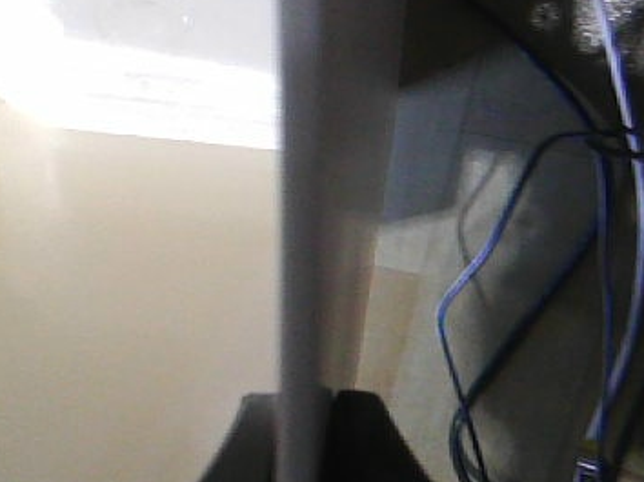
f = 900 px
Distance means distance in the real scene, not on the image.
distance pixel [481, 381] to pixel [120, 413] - 0.371 m
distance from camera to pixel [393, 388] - 0.631 m
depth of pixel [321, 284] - 0.093 m
